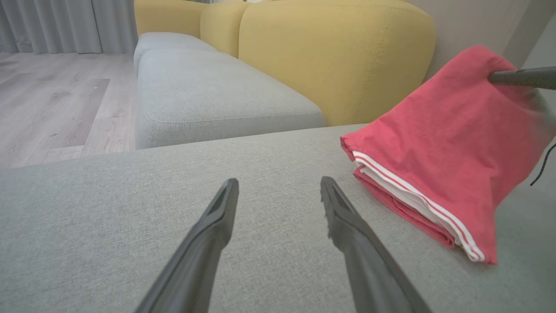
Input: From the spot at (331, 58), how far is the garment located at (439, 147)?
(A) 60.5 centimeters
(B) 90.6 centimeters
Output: A
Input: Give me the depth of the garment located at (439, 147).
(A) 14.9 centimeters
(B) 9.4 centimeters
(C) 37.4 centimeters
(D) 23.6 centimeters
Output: D
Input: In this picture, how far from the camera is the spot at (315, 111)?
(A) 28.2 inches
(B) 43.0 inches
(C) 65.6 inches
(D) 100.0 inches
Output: A
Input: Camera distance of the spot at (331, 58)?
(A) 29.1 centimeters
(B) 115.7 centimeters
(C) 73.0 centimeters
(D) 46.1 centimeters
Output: C
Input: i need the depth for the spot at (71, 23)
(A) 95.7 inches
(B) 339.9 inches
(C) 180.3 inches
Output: A
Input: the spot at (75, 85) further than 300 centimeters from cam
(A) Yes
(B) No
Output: B
